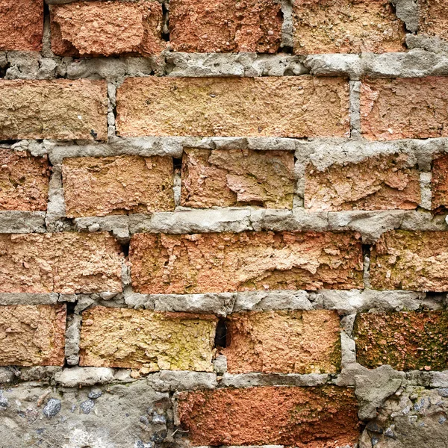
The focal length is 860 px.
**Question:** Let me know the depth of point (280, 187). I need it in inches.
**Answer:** I'd estimate 36.4 inches.

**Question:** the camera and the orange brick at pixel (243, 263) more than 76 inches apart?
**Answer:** no

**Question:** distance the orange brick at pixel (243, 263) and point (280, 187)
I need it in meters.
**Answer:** Around 0.091 meters, point to point.

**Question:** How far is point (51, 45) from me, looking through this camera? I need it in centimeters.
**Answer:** Roughly 93.5 centimeters from the viewpoint.

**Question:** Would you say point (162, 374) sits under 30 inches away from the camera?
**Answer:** no

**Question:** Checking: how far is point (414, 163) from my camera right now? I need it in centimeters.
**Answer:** The camera is 92.1 centimeters from point (414, 163).

